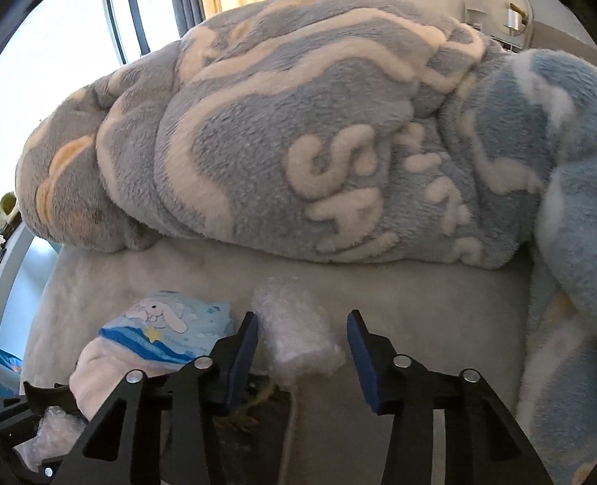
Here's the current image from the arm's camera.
In camera coordinates, point (372, 393) has a depth of 6.7 centimetres.
The depth of point (239, 107) is 10.8 centimetres.
The z-distance from the camera to point (280, 147) is 10.7 centimetres.
